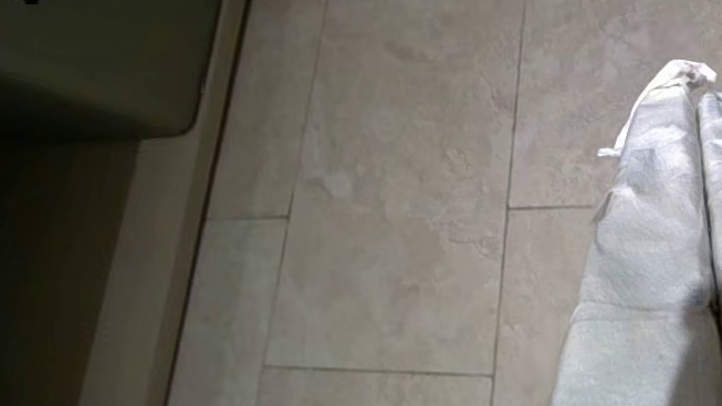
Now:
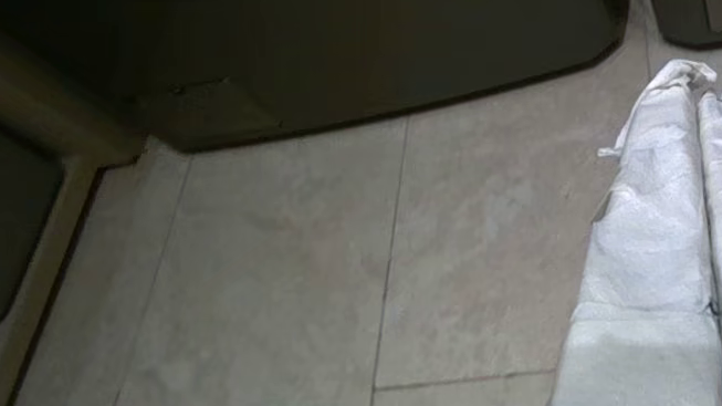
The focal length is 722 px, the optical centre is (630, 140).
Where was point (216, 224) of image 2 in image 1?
[358, 52]
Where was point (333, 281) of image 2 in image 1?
[467, 111]
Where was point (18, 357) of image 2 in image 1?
[207, 159]
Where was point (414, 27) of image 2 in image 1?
out of view
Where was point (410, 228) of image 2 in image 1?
[535, 67]
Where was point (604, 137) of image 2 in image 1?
out of view
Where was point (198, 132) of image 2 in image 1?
out of view
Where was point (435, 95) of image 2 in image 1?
out of view
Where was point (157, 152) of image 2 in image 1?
out of view
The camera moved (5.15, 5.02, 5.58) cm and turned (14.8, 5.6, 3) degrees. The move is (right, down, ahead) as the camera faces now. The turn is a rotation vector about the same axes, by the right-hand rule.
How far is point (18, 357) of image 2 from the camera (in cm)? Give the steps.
In image 1: (207, 159)
Lens distortion: too large to triangulate
Estimated depth ≈ 90.1 cm
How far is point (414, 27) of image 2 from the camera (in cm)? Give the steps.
In image 1: out of view, so can't triangulate
Estimated depth ≈ 84.0 cm
